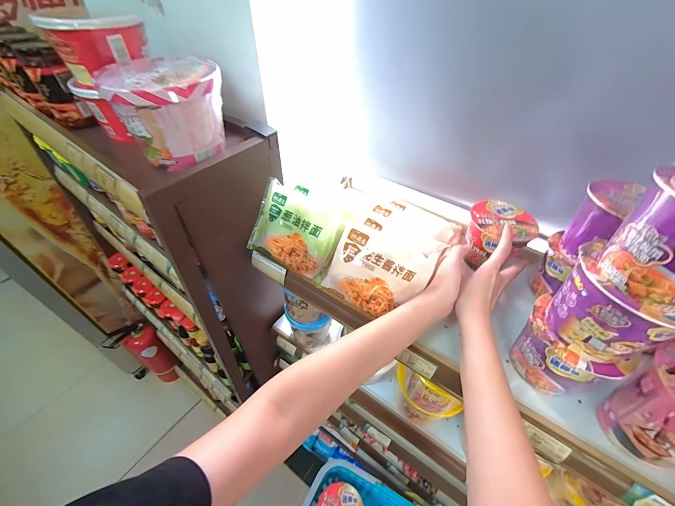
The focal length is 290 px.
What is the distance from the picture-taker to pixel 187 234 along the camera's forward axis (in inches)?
17.00

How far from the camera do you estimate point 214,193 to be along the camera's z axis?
16.98 inches

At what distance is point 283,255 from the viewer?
0.50 metres

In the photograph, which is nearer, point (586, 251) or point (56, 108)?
point (586, 251)

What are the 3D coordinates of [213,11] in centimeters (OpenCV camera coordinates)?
(-24.7, -48.5, 58.2)

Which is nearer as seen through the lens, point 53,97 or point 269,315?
point 53,97

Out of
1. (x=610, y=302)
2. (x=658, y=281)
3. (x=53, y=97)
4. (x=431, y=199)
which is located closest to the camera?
(x=658, y=281)

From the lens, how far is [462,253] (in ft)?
1.37

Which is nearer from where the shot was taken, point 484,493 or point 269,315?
point 484,493

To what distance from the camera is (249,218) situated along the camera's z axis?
51.5 cm

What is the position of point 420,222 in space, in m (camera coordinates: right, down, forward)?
(0.143, -0.053, 0.498)

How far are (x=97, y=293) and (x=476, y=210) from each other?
130.2 centimetres

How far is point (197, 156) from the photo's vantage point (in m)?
0.41

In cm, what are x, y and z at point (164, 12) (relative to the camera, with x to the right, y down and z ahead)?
(-31.6, -44.1, 53.4)

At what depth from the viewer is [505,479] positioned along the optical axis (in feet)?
0.88

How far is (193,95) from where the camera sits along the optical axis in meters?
0.36

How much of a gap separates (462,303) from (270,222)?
0.33m

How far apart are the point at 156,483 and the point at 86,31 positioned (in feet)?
1.73

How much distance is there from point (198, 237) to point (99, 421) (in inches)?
64.51

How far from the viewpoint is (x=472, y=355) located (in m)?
0.36

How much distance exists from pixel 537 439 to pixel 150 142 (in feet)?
2.04

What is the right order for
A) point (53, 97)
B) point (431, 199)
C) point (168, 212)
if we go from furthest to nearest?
point (431, 199)
point (53, 97)
point (168, 212)

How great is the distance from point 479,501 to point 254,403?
0.23 meters
